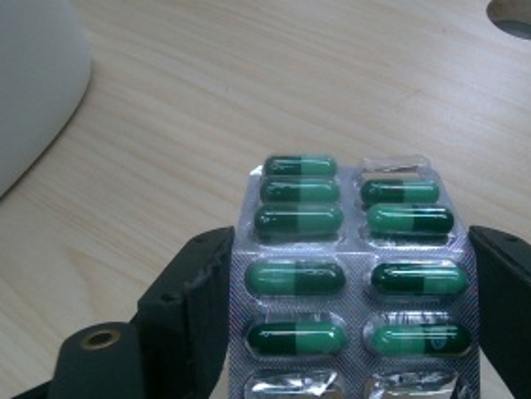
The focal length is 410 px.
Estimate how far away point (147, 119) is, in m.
0.20
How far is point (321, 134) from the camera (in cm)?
19.7
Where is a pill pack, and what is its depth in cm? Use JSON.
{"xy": [354, 315], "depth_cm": 8.5}
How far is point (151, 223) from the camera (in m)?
0.17
